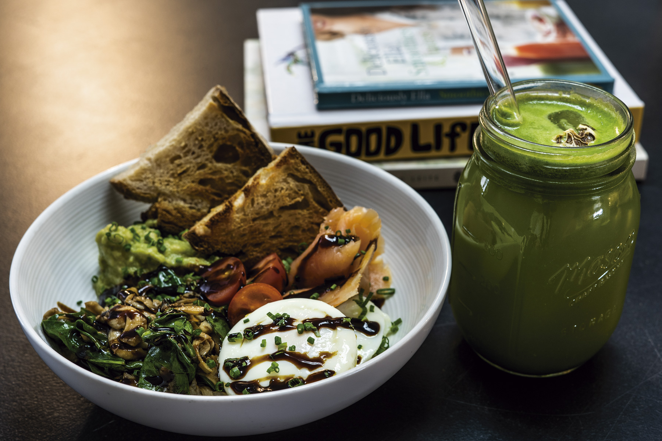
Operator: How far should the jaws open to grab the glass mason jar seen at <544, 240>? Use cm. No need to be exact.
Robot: 8 centimetres.
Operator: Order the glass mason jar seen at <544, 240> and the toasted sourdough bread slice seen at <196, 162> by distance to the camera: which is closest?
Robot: The glass mason jar.
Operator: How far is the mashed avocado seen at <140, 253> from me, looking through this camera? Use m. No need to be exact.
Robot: 0.46 metres.
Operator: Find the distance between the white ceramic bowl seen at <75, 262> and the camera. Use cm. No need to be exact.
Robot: 48 centimetres.
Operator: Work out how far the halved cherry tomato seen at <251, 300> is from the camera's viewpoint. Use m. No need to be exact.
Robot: 0.43 metres.
